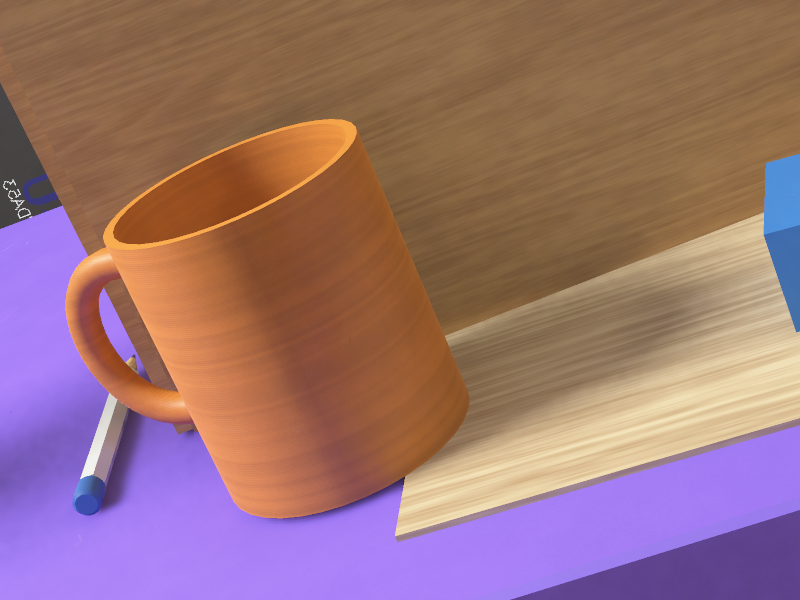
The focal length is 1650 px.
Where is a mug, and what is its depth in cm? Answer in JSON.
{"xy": [279, 321], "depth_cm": 43.0}
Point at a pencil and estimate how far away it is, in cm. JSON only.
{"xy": [102, 454], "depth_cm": 53.5}
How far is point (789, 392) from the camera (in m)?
0.413
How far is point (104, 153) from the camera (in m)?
0.501
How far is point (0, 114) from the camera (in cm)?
108.6
